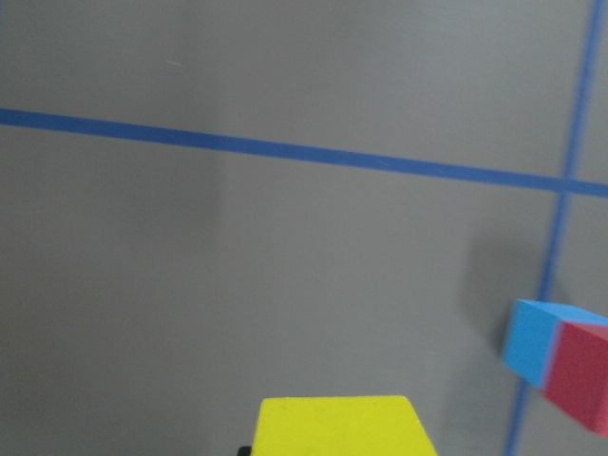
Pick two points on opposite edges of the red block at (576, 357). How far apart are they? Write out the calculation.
True size ≈ 5.4 cm
Edges: (576, 323), (576, 419)
Size in pixels = 419 - 323 = 96 px
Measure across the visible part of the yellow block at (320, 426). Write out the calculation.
True size ≈ 4.4 cm
Edges: (257, 426), (421, 426)
Size in pixels = 421 - 257 = 164 px
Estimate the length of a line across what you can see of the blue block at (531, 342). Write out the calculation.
True size ≈ 6.0 cm
Edges: (508, 366), (569, 305)
Size in pixels = sqrt((569 - 508)^2 + (366 - 305)^2) = 86 px
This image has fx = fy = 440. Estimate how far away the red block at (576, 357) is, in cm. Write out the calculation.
Depth = focal length * true size / size in pixels = 440 * 5.4 / 96 = 24.8 cm
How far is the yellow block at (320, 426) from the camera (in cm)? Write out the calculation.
Depth = focal length * true size / size in pixels = 440 * 4.4 / 164 = 11.8 cm
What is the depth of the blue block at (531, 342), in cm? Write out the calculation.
Depth = focal length * true size / size in pixels = 440 * 6.0 / 86 = 30.7 cm
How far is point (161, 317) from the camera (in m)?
0.302
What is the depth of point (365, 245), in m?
0.312
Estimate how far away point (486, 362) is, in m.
0.329
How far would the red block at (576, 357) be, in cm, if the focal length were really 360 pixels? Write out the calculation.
Depth = focal length * true size / size in pixels = 360 * 5.4 / 96 = 20.3 cm
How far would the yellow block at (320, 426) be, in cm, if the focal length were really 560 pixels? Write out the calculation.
Depth = focal length * true size / size in pixels = 560 * 4.4 / 164 = 15.0 cm
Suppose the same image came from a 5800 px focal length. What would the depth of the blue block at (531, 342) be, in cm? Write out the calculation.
Depth = focal length * true size / size in pixels = 5800 * 6.0 / 86 = 404.7 cm
